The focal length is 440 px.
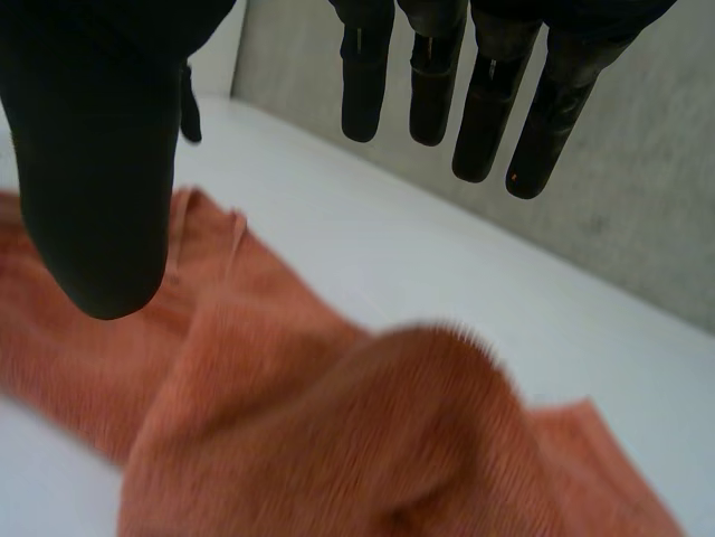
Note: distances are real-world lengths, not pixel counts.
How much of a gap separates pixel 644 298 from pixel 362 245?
1.453ft

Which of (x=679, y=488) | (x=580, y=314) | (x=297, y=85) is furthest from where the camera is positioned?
(x=297, y=85)

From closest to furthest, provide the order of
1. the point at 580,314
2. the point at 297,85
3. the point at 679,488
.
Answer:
the point at 679,488 → the point at 580,314 → the point at 297,85

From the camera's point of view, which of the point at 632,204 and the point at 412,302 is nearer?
the point at 412,302

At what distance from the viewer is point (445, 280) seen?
51.3cm

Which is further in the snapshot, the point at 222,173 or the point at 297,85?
the point at 297,85

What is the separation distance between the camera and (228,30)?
88.6 centimetres

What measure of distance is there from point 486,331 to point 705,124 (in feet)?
1.369

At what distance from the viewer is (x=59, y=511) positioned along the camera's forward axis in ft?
0.642

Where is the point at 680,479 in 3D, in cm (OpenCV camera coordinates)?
(27.0, 17.7, 36.0)

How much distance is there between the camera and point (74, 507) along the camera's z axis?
20.0 cm

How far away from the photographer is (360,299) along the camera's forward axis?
0.426m

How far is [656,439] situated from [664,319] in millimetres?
285

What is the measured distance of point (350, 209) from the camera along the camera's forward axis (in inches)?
23.33

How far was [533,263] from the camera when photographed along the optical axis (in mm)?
644

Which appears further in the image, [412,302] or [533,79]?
[533,79]

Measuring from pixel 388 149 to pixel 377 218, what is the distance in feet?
0.865

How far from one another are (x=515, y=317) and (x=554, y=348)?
2.03 inches

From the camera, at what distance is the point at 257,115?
2.906 ft

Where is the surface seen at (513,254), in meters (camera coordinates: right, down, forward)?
(0.235, -0.015, 0.646)

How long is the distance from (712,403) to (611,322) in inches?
5.10

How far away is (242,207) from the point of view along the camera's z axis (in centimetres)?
49.0

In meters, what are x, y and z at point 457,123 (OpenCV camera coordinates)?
(0.173, -0.235, 0.731)
